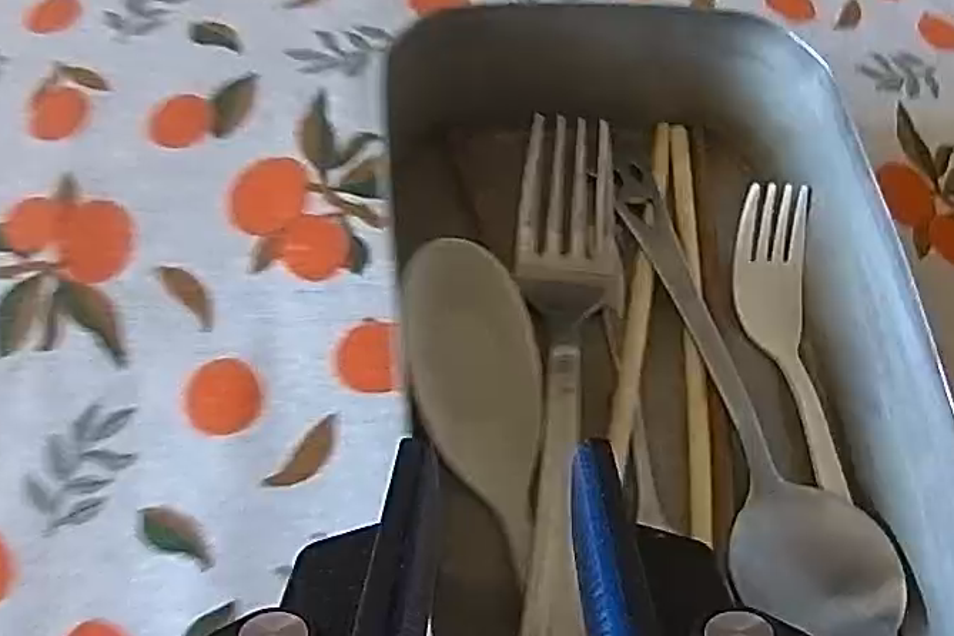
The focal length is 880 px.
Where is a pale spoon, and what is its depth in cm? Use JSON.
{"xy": [468, 335], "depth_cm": 21.2}
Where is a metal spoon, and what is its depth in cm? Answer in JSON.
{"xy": [810, 549], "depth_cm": 18.8}
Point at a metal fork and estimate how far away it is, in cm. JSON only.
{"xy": [563, 264], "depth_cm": 24.4}
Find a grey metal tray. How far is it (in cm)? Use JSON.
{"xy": [903, 278], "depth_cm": 19.6}
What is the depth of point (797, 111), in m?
0.241
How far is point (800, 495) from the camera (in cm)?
20.4
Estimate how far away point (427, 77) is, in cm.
23.2
